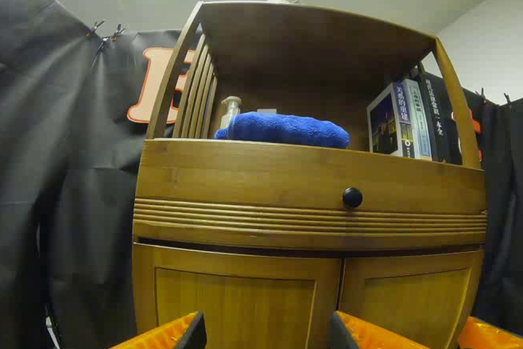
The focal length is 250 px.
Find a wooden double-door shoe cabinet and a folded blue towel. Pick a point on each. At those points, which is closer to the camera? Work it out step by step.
Wooden double-door shoe cabinet: pixel (309, 226), depth ≈ 29.2 cm
Folded blue towel: pixel (285, 129), depth ≈ 33.4 cm
Comparison: 29.2 < 33.4
Answer: wooden double-door shoe cabinet
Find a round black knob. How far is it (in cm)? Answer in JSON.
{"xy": [352, 198], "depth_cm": 28.7}
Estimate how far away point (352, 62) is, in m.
0.558
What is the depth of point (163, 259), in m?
0.286
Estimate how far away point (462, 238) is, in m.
0.297
